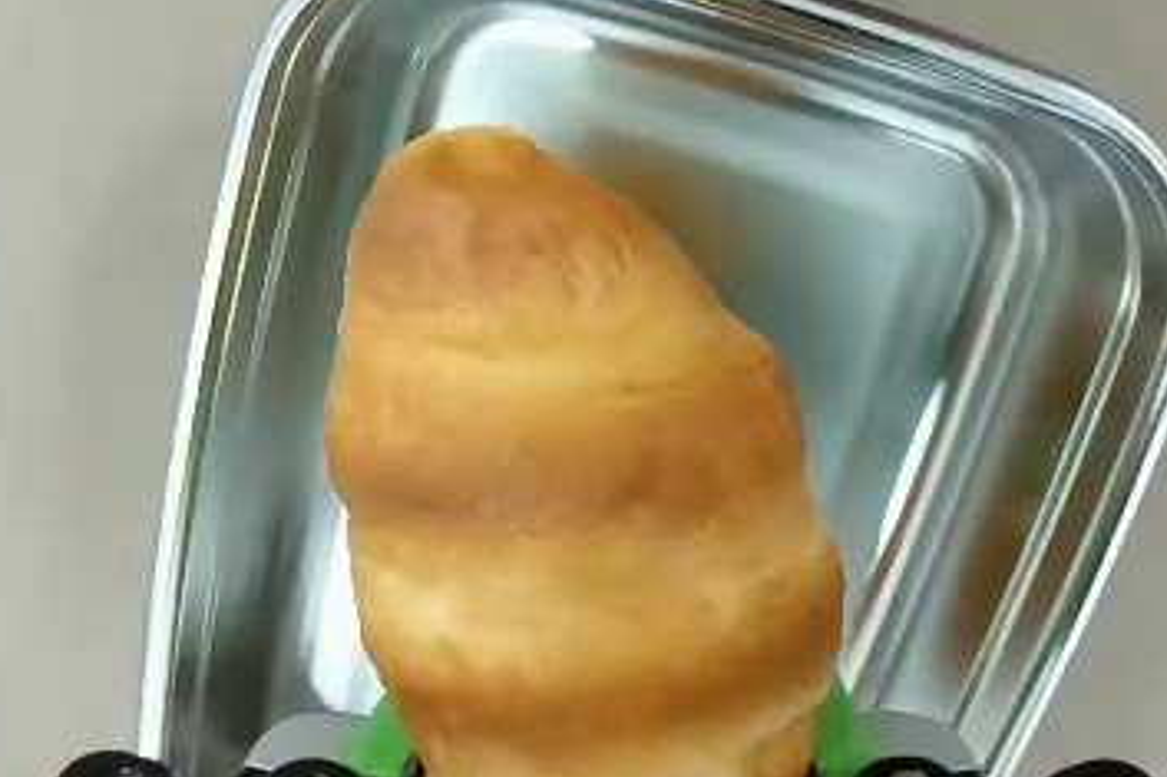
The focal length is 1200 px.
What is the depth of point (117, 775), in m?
0.094
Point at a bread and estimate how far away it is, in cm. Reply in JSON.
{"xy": [593, 557], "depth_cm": 9.5}
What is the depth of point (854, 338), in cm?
20.0
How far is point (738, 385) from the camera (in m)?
0.101
